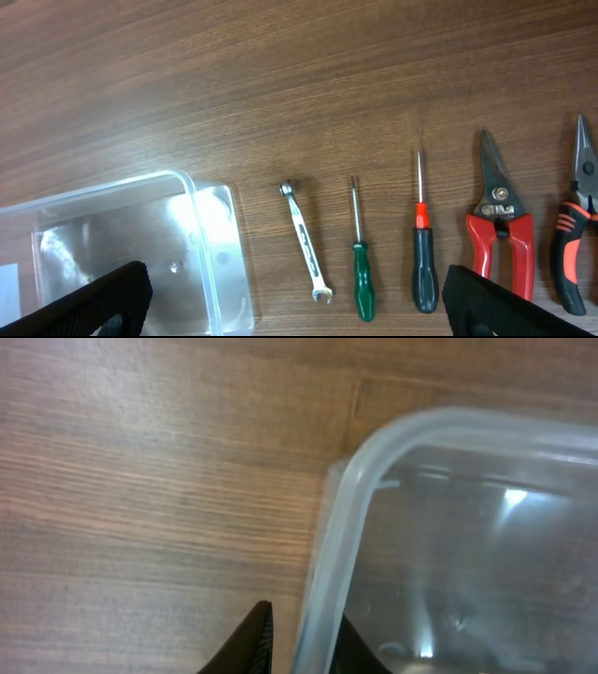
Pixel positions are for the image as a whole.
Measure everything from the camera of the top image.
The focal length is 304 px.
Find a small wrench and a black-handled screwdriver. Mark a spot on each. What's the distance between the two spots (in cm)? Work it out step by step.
Small wrench: at (306, 240), depth ≈ 29.7 cm
Black-handled screwdriver: at (426, 270), depth ≈ 26.9 cm
Gap across the image ≈ 10.8 cm
Depth gap = 29.7 - 26.9 = 2.8 cm
Distance = √(gap across the image² + depth gap²) = √(10.8² + 2.8²) = 11.2 cm
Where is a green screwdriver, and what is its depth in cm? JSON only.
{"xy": [361, 275], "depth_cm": 28.5}
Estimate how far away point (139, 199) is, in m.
0.362
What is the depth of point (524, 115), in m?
0.274
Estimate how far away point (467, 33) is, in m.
0.290
